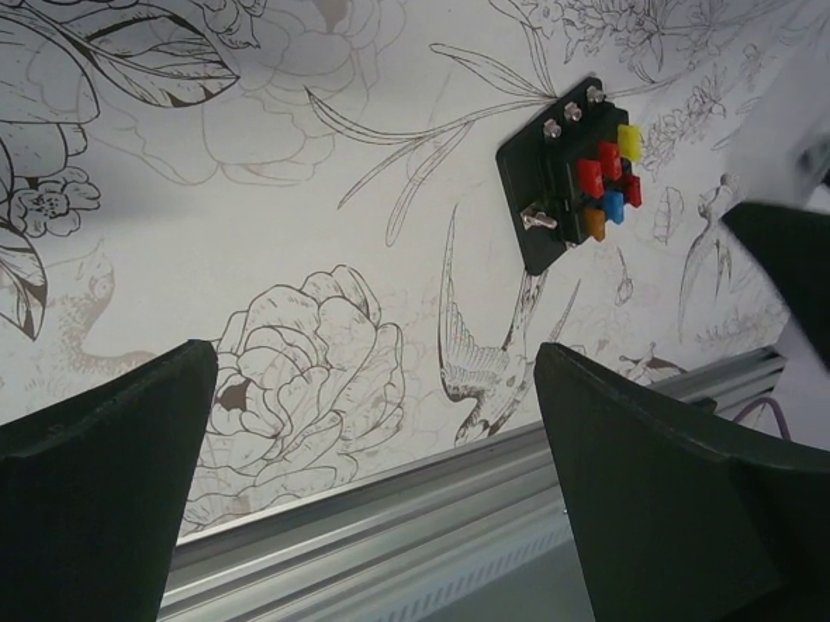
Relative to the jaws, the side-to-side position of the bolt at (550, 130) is 0.088 m to the right.
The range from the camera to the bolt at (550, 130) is 0.263 m.
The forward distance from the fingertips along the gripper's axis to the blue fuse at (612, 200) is 0.129 m.
